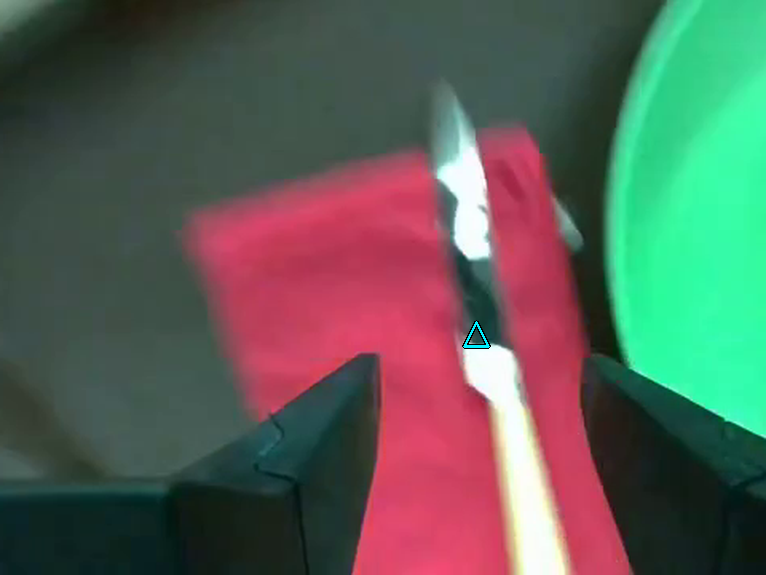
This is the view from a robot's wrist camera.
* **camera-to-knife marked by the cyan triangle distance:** 183mm
